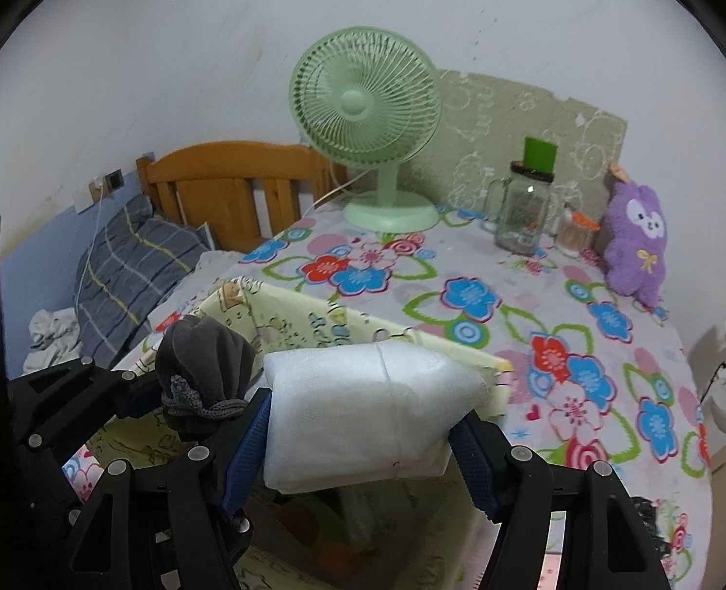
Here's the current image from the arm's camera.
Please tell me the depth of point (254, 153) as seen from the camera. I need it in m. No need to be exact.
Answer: 0.67
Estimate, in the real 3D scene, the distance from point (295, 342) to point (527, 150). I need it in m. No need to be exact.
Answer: 0.41
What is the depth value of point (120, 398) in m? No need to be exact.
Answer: 0.10
